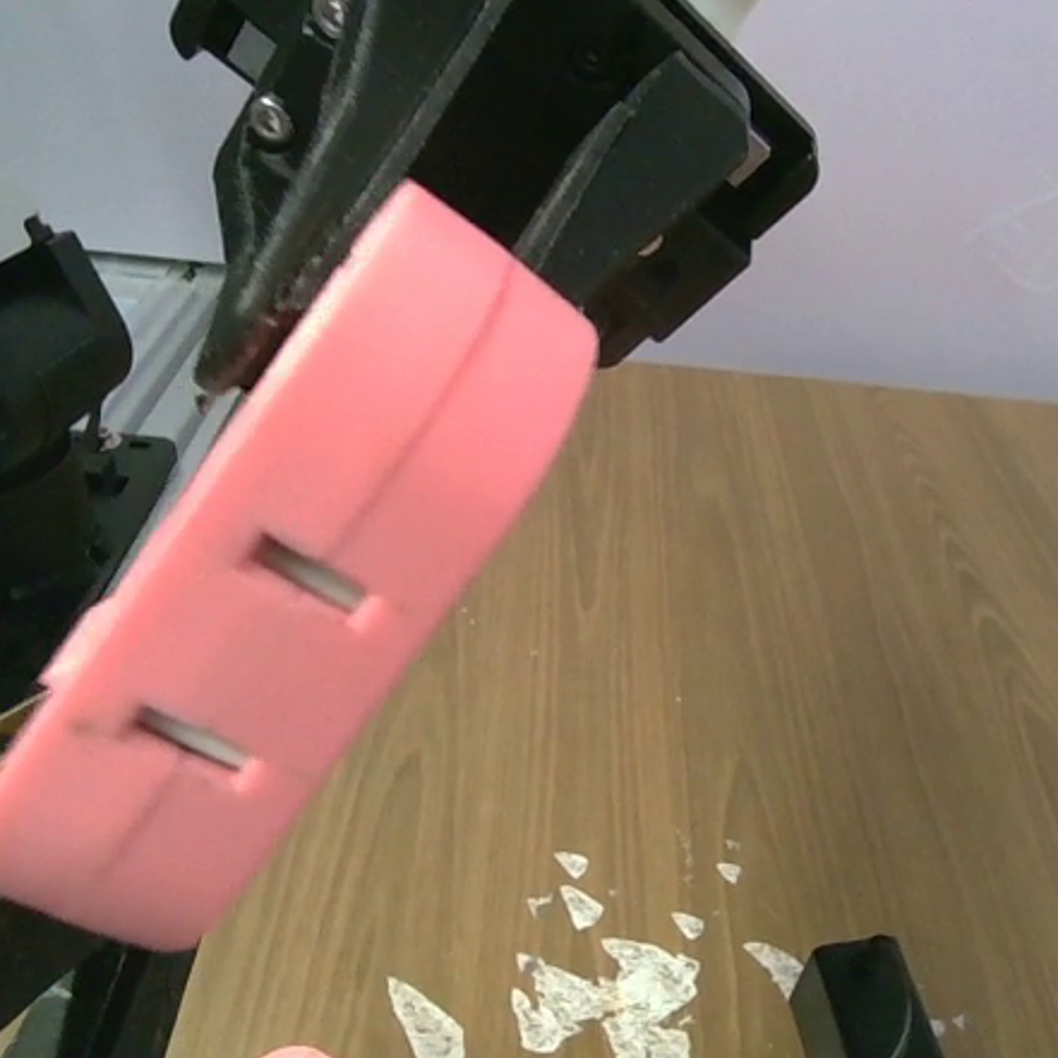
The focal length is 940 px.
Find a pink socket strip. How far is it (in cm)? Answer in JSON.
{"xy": [406, 421], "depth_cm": 5.5}
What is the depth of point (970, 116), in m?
0.61
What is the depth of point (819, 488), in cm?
55.6
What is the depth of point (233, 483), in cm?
5.3
